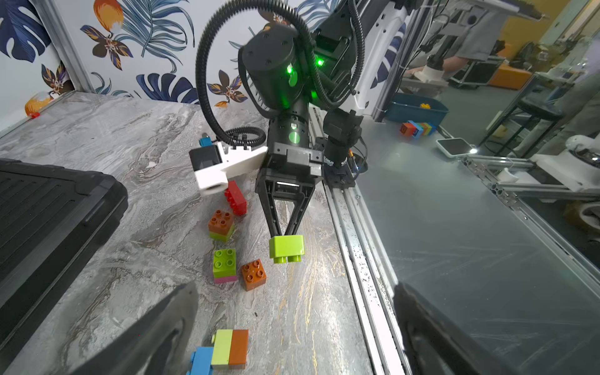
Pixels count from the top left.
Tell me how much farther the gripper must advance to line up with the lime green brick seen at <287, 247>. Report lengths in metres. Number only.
0.113
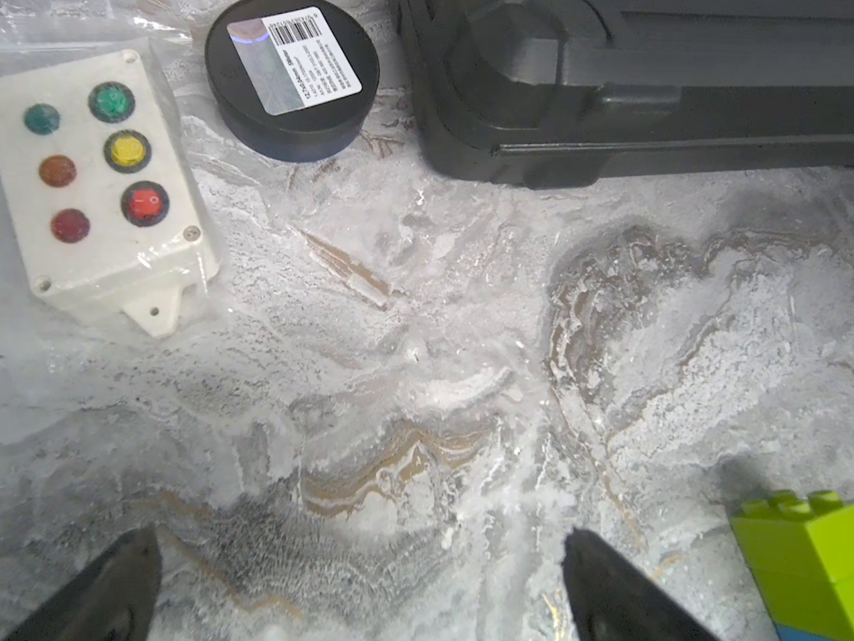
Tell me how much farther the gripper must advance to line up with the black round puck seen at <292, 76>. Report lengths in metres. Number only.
0.172
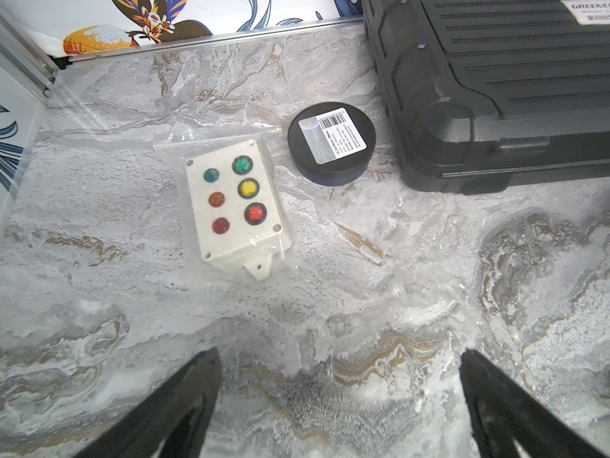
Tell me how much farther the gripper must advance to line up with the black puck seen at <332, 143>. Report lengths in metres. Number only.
0.180
